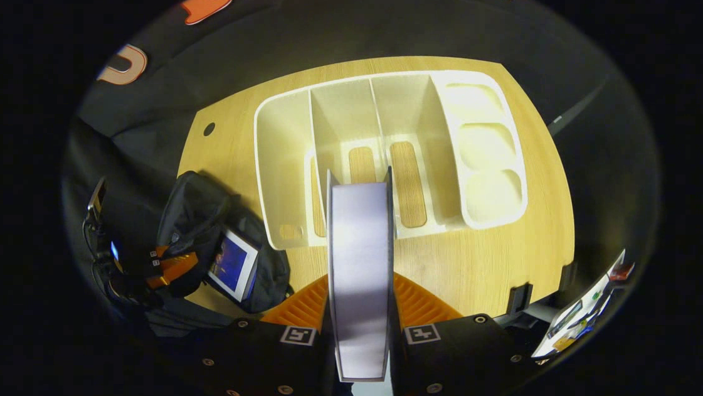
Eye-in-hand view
Distance of the spot at pixel <421, 82> relative to the book at pixel <360, 277> (inches)? Leave out the unit.
10.4
Distance of the spot at pixel <239, 82> relative to the spot at pixel <246, 238> (inches)? Leave out the unit.
20.0
Distance of the spot at pixel <283, 134> relative to the spot at pixel <288, 191> (inches)? Leave out the unit.
4.4
Distance of the spot at pixel <227, 285> relative to the spot at pixel <283, 170> (inches)? Leave out the unit.
12.9
Along the viewing direction, how far away is the book at pixel <360, 277> (inches)? Leave out the unit.
4.6
